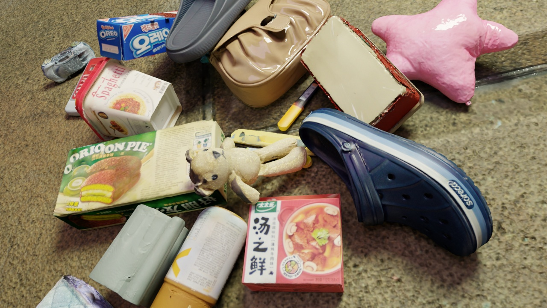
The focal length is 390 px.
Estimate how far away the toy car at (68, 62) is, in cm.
77.6
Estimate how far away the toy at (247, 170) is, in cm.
50.0
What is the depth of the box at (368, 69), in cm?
53.3
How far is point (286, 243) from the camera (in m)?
0.454
